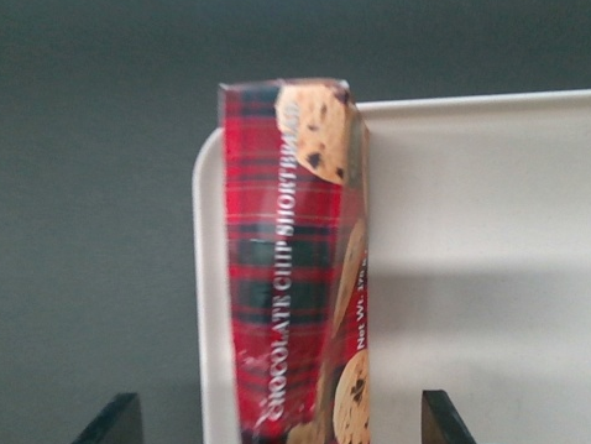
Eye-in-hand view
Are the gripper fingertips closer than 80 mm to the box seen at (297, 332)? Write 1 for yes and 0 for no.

1

